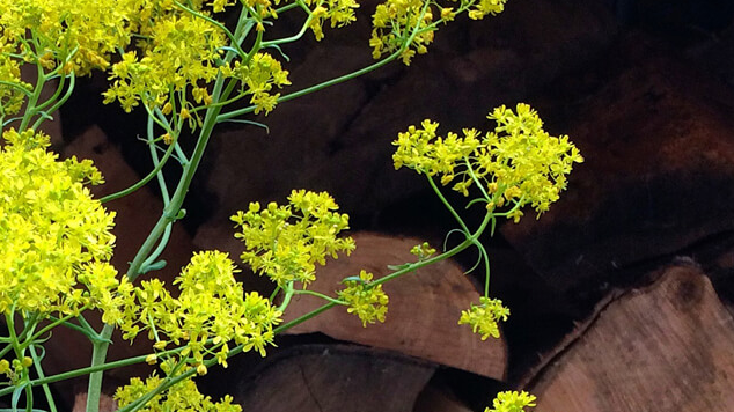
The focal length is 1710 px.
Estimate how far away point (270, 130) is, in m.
0.92
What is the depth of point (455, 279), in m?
0.90
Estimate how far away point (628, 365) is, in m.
0.91
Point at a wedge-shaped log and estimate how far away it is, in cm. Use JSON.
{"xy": [660, 373], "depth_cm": 90.8}
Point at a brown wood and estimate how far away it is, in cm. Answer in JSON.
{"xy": [406, 306], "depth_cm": 89.6}
